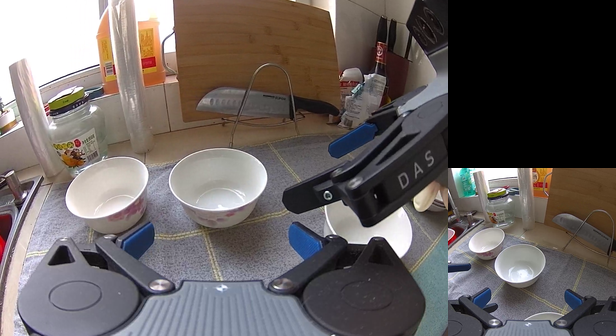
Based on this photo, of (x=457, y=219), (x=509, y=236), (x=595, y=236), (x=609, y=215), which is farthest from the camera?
(x=457, y=219)

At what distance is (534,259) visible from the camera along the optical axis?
0.271 m

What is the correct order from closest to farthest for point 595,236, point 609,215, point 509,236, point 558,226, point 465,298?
point 465,298 → point 609,215 → point 595,236 → point 558,226 → point 509,236

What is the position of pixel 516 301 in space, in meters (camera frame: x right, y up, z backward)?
(-0.032, -0.105, -0.226)

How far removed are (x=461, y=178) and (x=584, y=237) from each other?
0.787 metres

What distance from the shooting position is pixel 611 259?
0.295 metres

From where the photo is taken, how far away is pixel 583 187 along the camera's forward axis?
23.7cm

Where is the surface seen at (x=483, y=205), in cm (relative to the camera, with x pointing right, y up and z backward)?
(-20.9, 21.0, -44.1)

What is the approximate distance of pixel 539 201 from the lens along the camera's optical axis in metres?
0.390

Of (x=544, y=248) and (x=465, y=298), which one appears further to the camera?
(x=544, y=248)

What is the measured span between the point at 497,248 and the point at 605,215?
0.947 feet

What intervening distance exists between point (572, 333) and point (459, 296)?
0.289m

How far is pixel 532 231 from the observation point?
0.410 meters

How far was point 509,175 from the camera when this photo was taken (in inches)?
20.44

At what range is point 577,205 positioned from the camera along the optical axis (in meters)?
0.264

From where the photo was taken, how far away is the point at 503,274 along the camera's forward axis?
24.9 cm

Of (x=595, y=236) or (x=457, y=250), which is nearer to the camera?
(x=595, y=236)

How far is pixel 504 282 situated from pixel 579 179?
1.069 feet

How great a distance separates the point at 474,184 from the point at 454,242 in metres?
0.418

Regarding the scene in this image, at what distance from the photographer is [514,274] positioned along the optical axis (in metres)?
0.272

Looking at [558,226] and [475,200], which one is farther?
[475,200]

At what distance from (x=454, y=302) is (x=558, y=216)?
0.299 m

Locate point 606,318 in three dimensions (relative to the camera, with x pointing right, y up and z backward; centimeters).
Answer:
(4.4, -3.7, -4.8)
